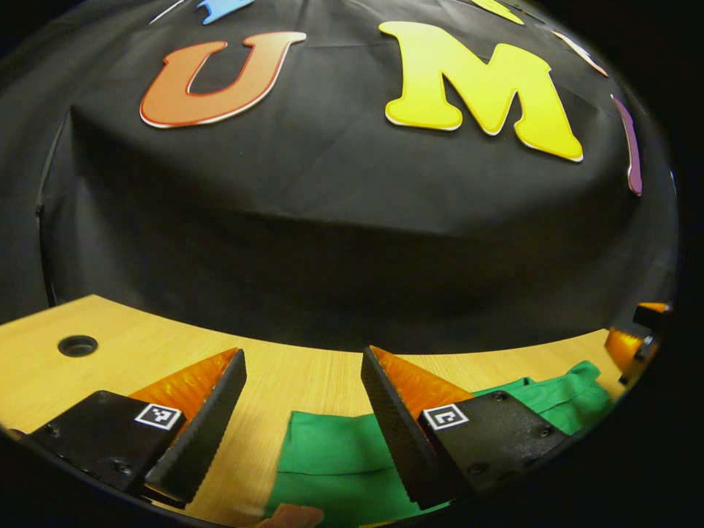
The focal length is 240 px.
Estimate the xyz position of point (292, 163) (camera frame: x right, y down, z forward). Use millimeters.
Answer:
(-65, -134, 245)

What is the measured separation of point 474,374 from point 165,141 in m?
0.58

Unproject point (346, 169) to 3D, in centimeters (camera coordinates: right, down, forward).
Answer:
(-0.3, -12.4, 25.3)

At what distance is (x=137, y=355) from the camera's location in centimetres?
16.0

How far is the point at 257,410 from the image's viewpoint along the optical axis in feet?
0.51

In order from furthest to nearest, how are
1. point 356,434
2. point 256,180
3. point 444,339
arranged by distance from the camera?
point 444,339 → point 256,180 → point 356,434

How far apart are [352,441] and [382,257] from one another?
0.746ft

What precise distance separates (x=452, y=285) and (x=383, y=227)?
0.14m

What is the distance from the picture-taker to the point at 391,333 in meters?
0.31

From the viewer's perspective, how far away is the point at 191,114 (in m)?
0.21

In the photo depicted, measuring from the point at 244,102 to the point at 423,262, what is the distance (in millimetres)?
347

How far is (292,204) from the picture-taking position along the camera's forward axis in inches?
9.95

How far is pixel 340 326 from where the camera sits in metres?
0.30

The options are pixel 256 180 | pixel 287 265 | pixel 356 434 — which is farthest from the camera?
pixel 287 265

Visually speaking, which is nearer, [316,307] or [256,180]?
[256,180]

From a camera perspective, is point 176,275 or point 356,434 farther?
point 176,275

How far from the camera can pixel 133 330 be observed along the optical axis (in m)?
0.20

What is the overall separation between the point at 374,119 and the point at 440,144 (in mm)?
89

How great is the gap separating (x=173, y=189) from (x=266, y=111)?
17.4 centimetres

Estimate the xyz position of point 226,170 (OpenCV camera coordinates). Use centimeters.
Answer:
(-14.7, -13.1, 23.3)

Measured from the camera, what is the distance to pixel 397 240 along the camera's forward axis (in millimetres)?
279

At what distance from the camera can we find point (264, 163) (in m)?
0.24
